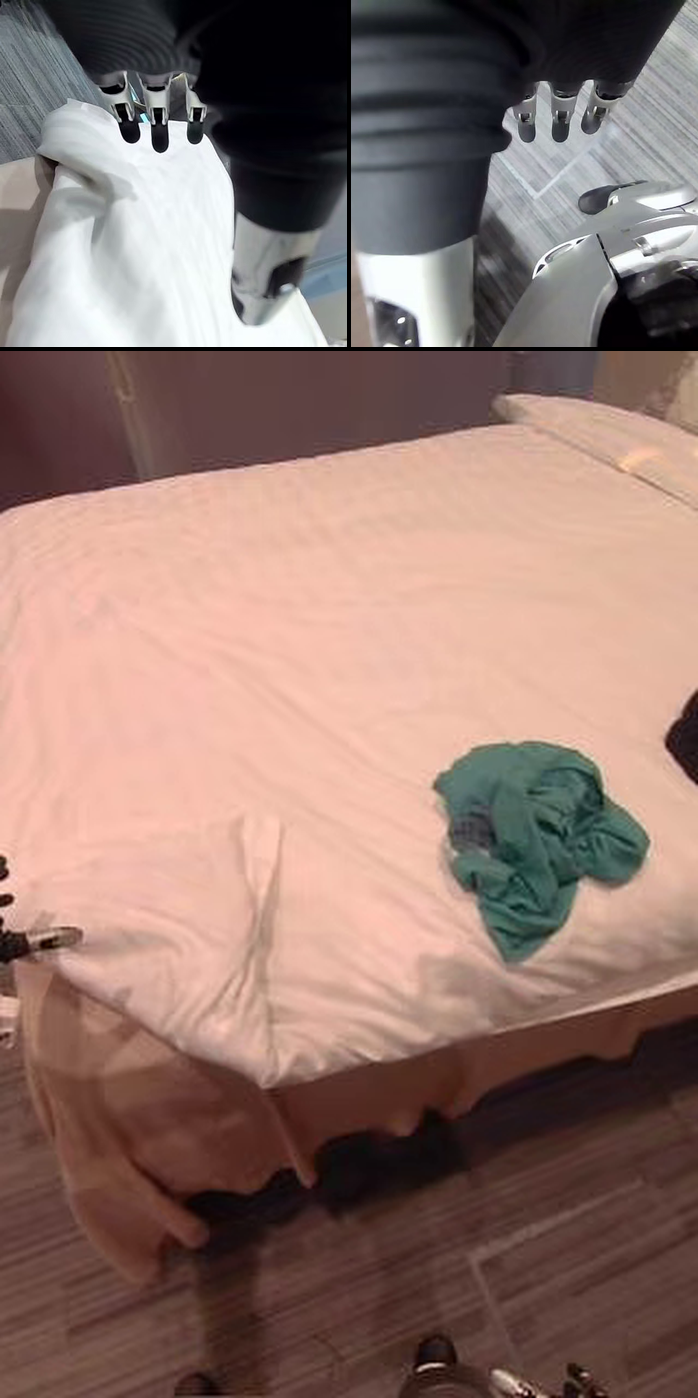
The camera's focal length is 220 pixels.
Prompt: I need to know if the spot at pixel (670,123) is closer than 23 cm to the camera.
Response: nope

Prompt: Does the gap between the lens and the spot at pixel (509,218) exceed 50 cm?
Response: yep

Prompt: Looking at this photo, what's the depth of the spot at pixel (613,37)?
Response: 7.3 cm

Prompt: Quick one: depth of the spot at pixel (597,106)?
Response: 15.3 cm

